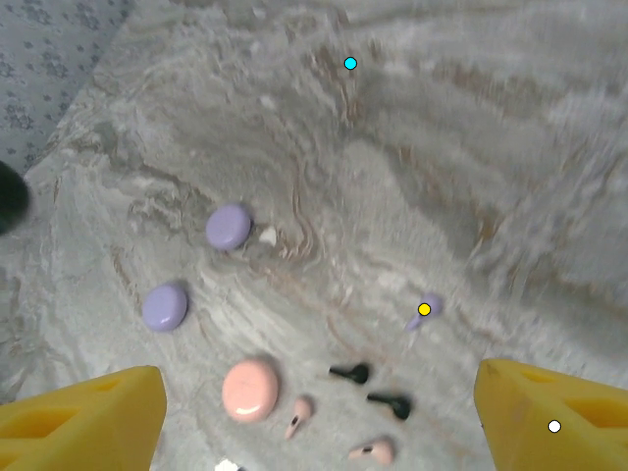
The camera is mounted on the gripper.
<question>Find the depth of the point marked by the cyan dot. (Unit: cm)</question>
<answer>43.1</answer>
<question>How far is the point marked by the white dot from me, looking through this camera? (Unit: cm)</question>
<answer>6.5</answer>
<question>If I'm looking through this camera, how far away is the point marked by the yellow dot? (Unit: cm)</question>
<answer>28.4</answer>
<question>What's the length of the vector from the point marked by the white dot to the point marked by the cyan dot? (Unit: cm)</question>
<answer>43.1</answer>
